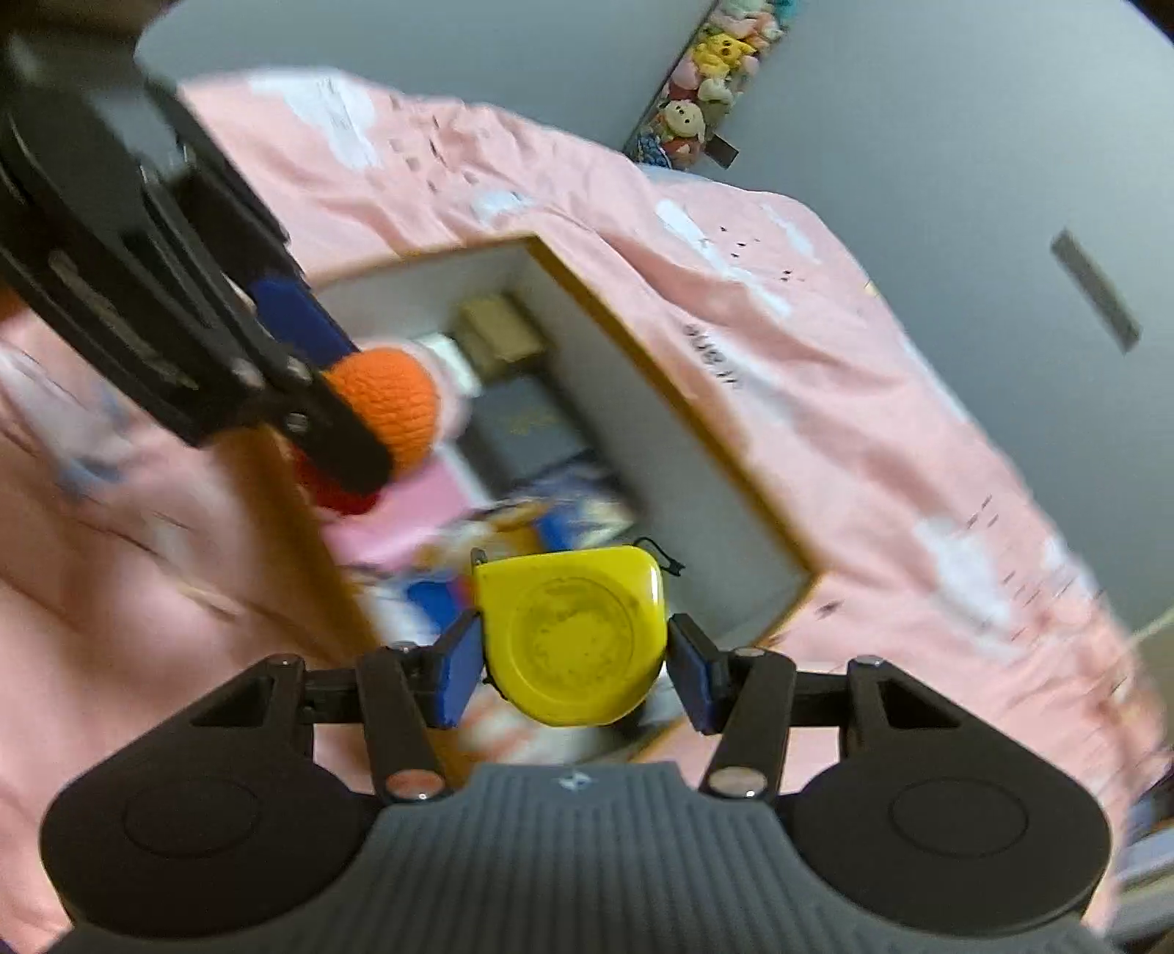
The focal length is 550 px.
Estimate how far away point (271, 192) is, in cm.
30.6
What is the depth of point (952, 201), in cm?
128.6
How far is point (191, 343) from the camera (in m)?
0.070
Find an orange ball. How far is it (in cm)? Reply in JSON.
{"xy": [386, 401], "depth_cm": 15.0}
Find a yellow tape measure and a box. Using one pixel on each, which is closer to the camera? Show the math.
Yellow tape measure: pixel (577, 632), depth ≈ 12.9 cm
Box: pixel (588, 294), depth ≈ 33.8 cm
Depths: 12.9 < 33.8
Closer to the camera: yellow tape measure
